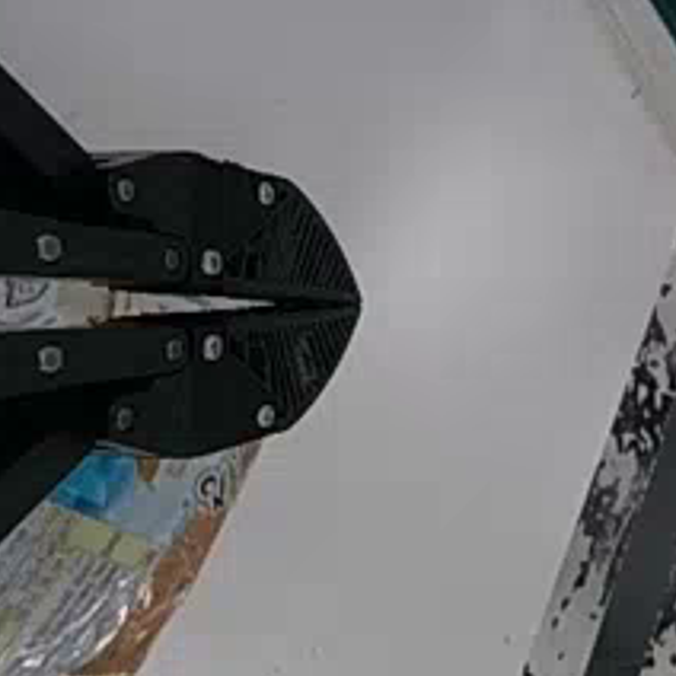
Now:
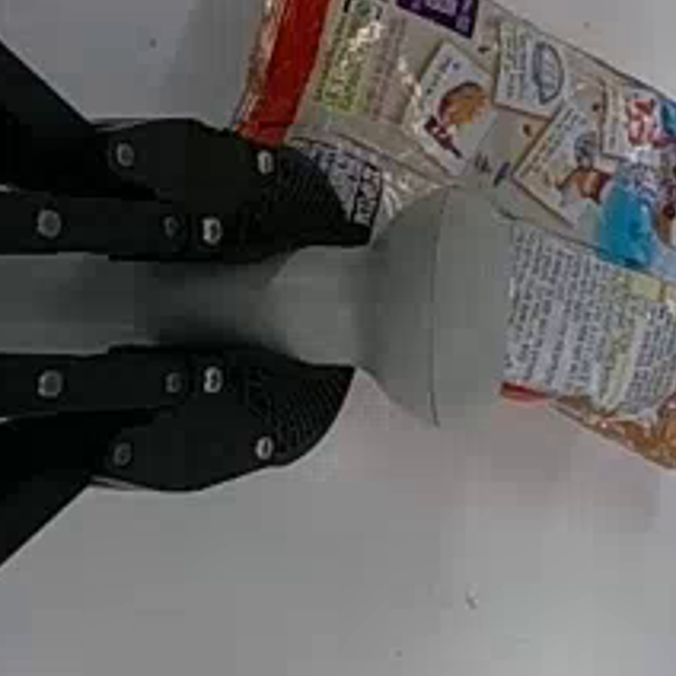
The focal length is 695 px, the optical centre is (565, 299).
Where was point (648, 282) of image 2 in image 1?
[99, 532]
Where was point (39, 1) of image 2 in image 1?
out of view
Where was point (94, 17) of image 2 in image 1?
out of view
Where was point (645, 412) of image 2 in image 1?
out of view
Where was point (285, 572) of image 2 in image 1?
out of view
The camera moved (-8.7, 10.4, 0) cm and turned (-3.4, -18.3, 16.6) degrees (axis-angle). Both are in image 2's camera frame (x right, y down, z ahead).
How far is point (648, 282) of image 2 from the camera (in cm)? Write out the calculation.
Match in image 1: (99, 532)
Lens distortion: small
Corrected for the turn = (99, 532) rotated by (3.4, 18.3, -16.6) degrees = (439, 537)
Disparity in y = 537 - 282 = 255 px
Pixels from centre = 537 - 299 = 238 px
Depth = (focal length · move down - pixels from centre · move ahead) / disparity = (695 · 10.4 - 238 · 0) / 255 = (7228 - 0) / 255 = 7228 / 255 = 28.3 cm
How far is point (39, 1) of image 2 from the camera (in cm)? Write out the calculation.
Match in image 1: out of view, so can't triangulate
Estimated depth ≈ 22.5 cm
